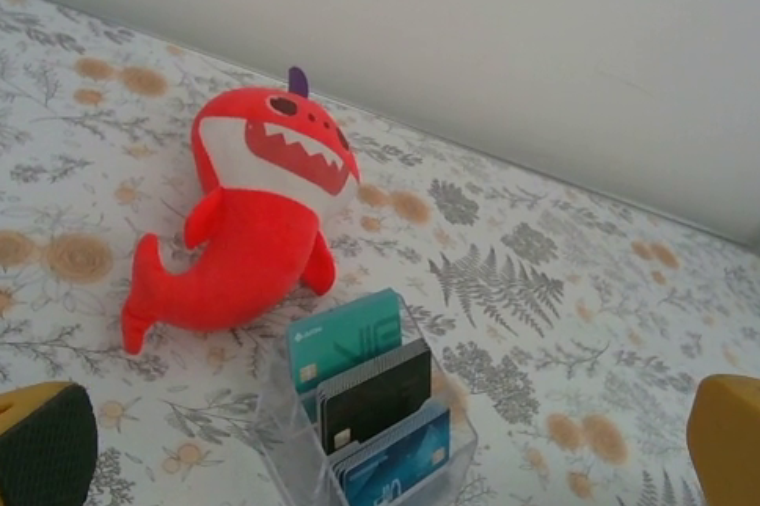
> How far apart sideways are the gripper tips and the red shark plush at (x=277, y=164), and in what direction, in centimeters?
left by 7.1
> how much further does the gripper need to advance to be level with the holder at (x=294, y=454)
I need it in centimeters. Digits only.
16.3
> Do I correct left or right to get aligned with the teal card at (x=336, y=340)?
left
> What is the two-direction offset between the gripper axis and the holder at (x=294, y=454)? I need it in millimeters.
left by 47, then down by 200
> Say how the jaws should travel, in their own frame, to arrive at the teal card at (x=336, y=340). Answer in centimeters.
left by 2.7, then down by 16.5, then forward by 21.3
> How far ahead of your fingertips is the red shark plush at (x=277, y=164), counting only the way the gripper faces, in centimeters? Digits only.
30.6
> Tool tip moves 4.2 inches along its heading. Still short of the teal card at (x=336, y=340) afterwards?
Yes.
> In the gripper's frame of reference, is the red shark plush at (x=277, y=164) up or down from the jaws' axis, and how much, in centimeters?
down by 9.5
